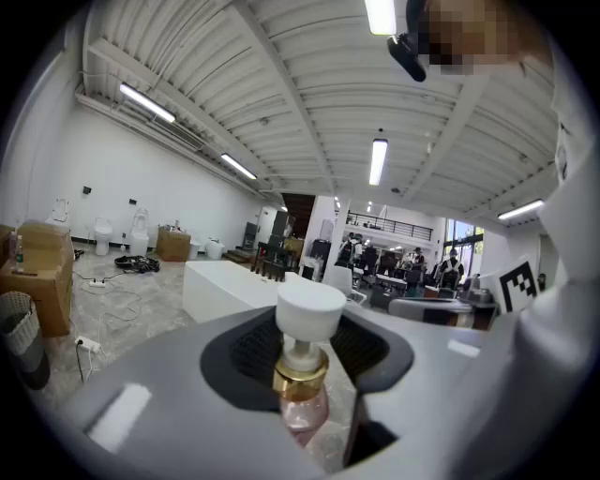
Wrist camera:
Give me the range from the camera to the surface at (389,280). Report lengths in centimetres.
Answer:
288.3 centimetres
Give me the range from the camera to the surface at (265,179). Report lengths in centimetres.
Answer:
348.6 centimetres
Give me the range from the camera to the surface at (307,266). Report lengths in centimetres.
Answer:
333.5 centimetres
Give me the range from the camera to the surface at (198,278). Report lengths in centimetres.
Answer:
118.8 centimetres
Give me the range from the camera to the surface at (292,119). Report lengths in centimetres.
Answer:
175.1 centimetres
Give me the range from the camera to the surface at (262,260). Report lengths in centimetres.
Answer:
401.0 centimetres
